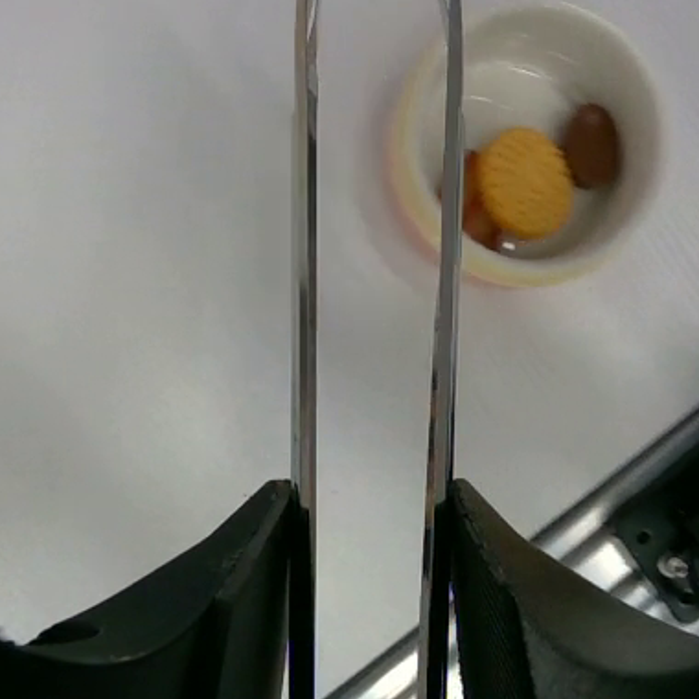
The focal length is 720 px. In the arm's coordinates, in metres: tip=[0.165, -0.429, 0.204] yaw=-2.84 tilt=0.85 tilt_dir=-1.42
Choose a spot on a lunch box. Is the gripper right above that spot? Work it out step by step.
Lunch box: pixel (538, 52)
Going straight down, the gripper lands at: (302, 434)
Error right in the picture ≈ 0.105 m
Error up in the picture ≈ 0.172 m
Picture right, in the arm's axes = (cos(yaw), sin(yaw)) = (cos(-2.84), sin(-2.84)) = (-0.955, -0.297)
Picture up, in the arm's axes = (-sin(yaw), cos(yaw)) = (0.297, -0.955)
Move = error right * picture right + error up * picture up = 0.105 * (-0.955, -0.297) + 0.172 * (0.297, -0.955) = (-0.049, -0.195) m
Target = tip + move = (0.165, -0.429) + (-0.049, -0.195) = (0.116, -0.624) m
Length of the move = sqrt((-0.049)^2 + (-0.195)^2) = 0.201 m
Lined up (within 0.02 m)? 0.201 >= 0.02, so no
